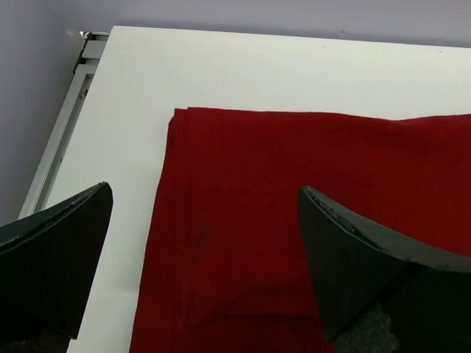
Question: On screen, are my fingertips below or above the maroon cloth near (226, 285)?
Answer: Above

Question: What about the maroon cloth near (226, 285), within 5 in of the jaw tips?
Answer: Yes

